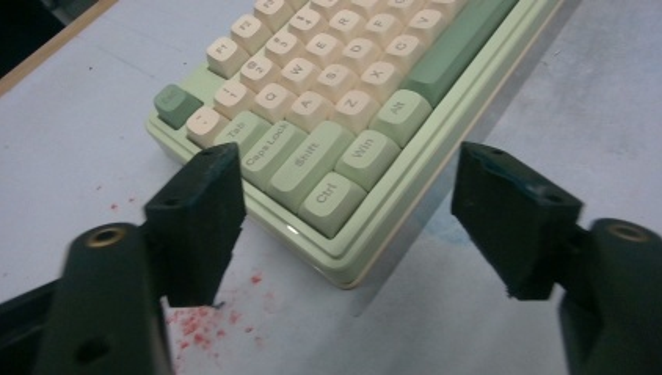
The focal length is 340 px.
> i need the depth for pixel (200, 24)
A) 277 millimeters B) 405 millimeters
A
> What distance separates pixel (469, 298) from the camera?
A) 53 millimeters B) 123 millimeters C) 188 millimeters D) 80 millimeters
B
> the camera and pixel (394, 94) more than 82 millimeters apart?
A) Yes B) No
A
